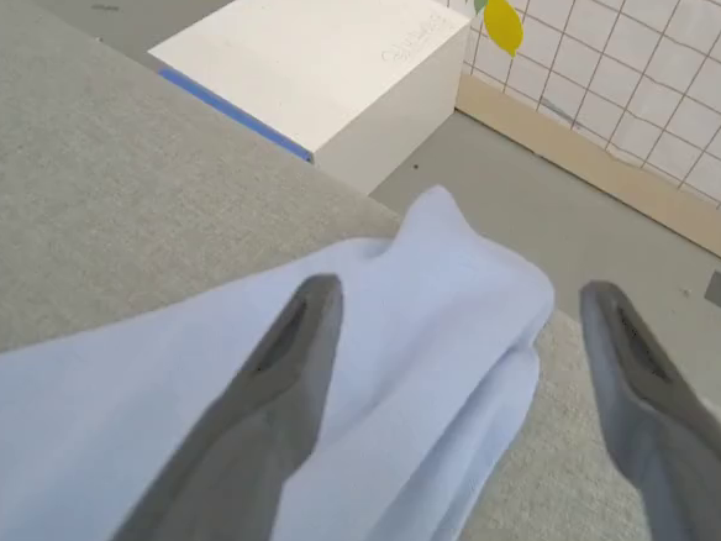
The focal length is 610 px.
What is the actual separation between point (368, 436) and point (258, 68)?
53.6cm

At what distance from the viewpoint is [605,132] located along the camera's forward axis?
693mm

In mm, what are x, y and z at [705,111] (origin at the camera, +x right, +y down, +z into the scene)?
(365, -168, 594)

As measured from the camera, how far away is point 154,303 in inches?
9.14

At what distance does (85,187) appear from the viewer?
26.3 cm

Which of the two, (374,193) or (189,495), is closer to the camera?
(189,495)

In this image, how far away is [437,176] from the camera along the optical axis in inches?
30.57

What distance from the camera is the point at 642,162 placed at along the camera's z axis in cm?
68.5

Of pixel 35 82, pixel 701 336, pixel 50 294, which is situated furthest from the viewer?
pixel 701 336

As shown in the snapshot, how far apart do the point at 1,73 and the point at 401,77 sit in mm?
424

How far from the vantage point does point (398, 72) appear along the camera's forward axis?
0.655m

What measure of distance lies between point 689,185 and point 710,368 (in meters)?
0.211

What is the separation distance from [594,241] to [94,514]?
660 millimetres

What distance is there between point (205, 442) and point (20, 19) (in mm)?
343

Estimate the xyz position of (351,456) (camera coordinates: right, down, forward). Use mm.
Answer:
(-2, 58, 195)

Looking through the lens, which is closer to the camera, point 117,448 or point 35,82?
point 117,448

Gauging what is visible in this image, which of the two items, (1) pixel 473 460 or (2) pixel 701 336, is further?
(2) pixel 701 336

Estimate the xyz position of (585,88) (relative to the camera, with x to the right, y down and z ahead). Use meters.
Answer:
(0.262, -0.212, 0.669)

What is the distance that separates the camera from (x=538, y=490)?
0.199m

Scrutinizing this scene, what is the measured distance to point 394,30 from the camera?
69.3cm

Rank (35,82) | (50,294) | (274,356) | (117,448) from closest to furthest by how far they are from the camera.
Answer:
(274,356) < (117,448) < (50,294) < (35,82)

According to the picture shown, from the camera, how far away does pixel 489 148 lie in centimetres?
80.5

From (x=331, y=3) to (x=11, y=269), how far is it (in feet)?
1.925
